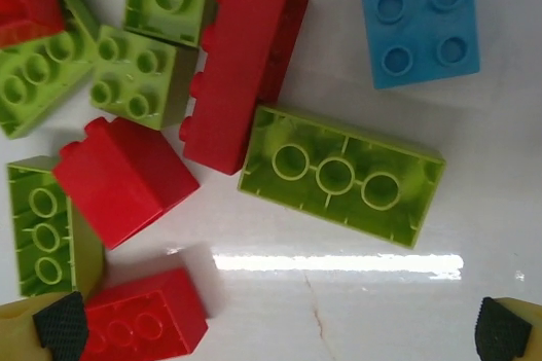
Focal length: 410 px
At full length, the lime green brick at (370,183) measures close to 6.2cm.
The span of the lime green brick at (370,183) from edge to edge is 3.2cm.
